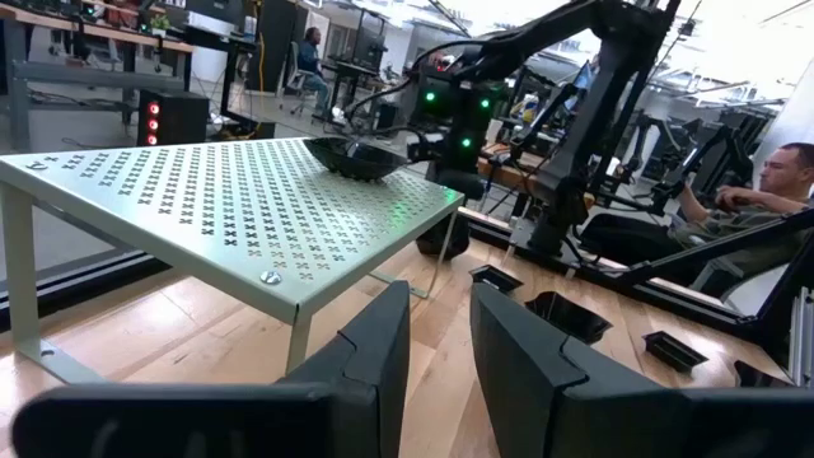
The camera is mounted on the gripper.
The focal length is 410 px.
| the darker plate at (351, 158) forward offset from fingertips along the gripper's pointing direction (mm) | 289 |
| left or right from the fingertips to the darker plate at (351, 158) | left |
